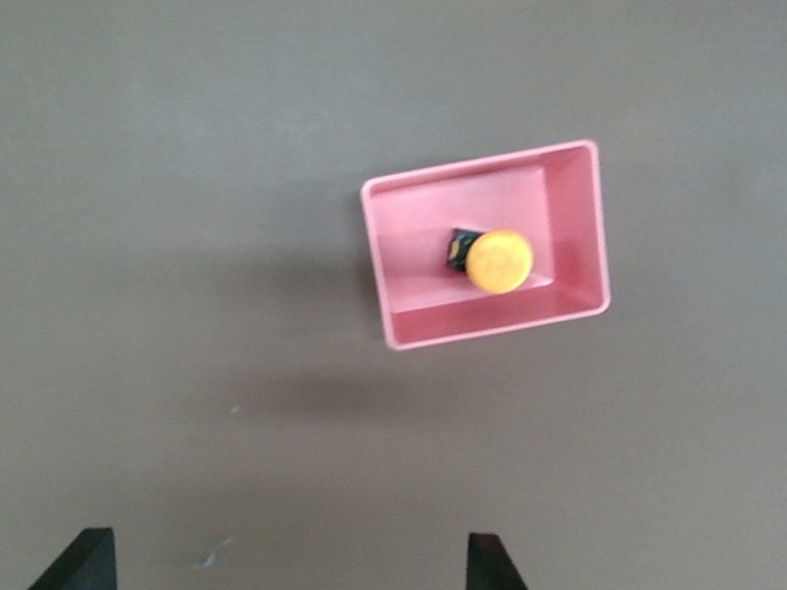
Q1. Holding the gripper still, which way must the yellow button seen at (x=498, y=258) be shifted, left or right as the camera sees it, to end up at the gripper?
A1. left

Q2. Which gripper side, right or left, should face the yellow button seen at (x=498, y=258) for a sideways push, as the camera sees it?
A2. right

